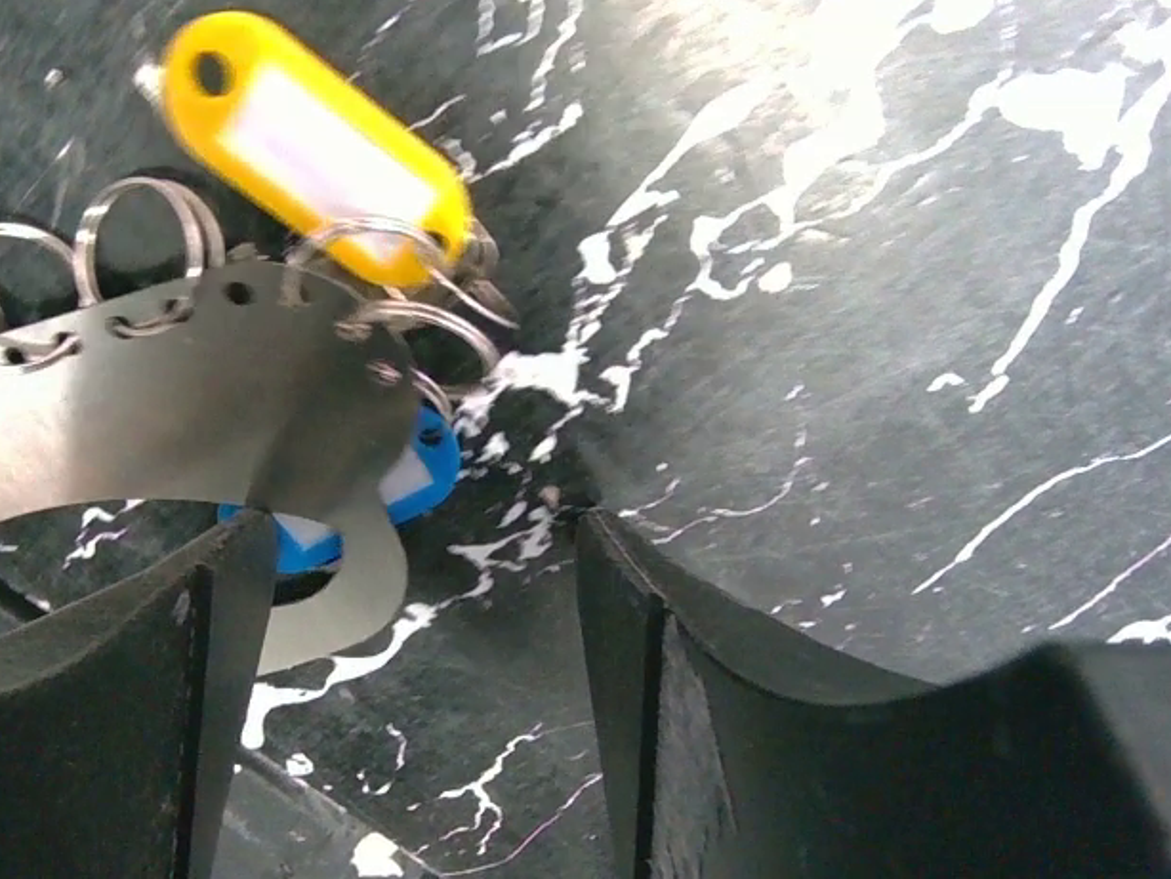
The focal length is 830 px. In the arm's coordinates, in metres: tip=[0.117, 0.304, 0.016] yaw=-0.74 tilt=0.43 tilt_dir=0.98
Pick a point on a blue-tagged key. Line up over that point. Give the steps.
Blue-tagged key: pixel (414, 487)
Going straight down, the gripper lands at: (422, 523)
Error right in the image ~ -0.001 m
Error up in the image ~ 0.009 m
Image right, in the arm's axes = (cos(yaw), sin(yaw)) = (cos(-0.74), sin(-0.74)) = (0.738, -0.674)
Image up, in the arm's axes = (-sin(yaw), cos(yaw)) = (0.674, 0.738)
Move = error right * image right + error up * image up = -0.001 * (0.738, -0.674) + 0.009 * (0.674, 0.738) = (0.005, 0.007) m
Target = tip + move = (0.117, 0.304) + (0.005, 0.007) = (0.122, 0.311) m
Distance to move = sqrt(0.005**2 + 0.007**2) = 0.009 m
Lined up before the move (within 0.02 m)? 0.009 < 0.02, so yes
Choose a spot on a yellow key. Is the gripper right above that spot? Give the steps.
Yellow key: pixel (269, 115)
Going straight down, the gripper lands at: (422, 523)
Error right in the image ~ -0.020 m
Error up in the image ~ 0.070 m
Image right, in the arm's axes = (cos(yaw), sin(yaw)) = (cos(-0.74), sin(-0.74)) = (0.738, -0.674)
Image up, in the arm's axes = (-sin(yaw), cos(yaw)) = (0.674, 0.738)
Move = error right * image right + error up * image up = -0.020 * (0.738, -0.674) + 0.070 * (0.674, 0.738) = (0.032, 0.065) m
Target = tip + move = (0.117, 0.304) + (0.032, 0.065) = (0.149, 0.369) m
Distance to move = sqrt(0.032**2 + 0.065**2) = 0.072 m
Lined up (within 0.02 m)? 0.072 >= 0.02, so no
